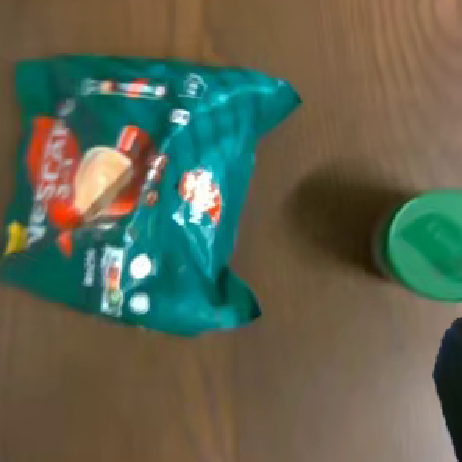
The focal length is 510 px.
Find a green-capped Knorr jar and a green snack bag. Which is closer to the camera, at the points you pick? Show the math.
Green-capped Knorr jar: pixel (444, 245), depth ≈ 28.9 cm
Green snack bag: pixel (145, 127), depth ≈ 35.0 cm
Depths: 28.9 < 35.0
Answer: green-capped Knorr jar
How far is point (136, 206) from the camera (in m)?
0.33
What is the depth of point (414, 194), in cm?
37.1
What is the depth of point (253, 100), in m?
0.34
